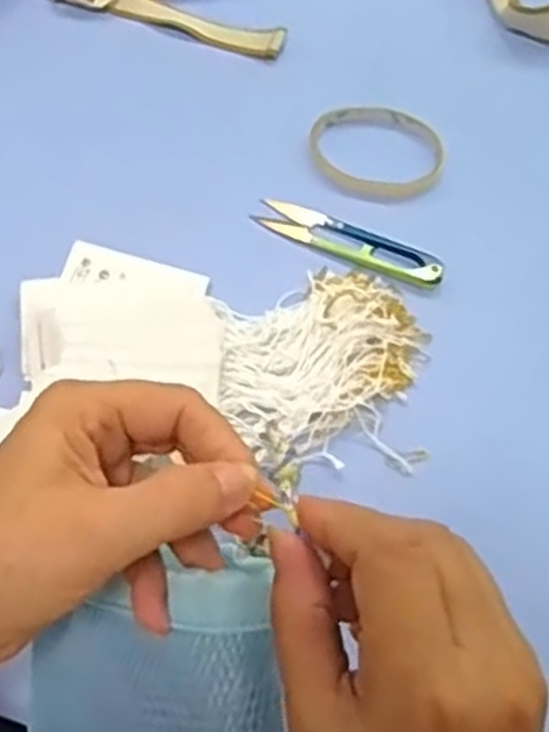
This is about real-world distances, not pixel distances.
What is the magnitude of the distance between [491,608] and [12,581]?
0.13m

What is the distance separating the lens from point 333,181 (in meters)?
0.57

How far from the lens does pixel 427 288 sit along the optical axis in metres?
0.51

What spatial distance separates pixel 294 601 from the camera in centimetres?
27.4

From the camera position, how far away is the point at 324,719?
25.9 centimetres

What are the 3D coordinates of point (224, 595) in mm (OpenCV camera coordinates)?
(-17, 73, 297)

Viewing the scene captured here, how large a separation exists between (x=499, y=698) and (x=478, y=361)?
10.86 inches

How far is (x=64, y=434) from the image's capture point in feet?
0.90

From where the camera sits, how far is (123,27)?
653mm

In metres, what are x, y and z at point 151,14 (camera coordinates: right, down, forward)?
(-0.097, -0.278, 0.664)

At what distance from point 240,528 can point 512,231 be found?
1.064 feet

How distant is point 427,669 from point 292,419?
21.8cm

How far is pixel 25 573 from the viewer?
25.4 centimetres

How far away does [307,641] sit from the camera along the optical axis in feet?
0.88

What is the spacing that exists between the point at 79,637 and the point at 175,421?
0.10 metres

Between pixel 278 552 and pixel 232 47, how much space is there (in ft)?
1.54

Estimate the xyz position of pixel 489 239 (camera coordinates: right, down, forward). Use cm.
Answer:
(13.0, -7.8, 54.1)

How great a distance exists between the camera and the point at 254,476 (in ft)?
0.94
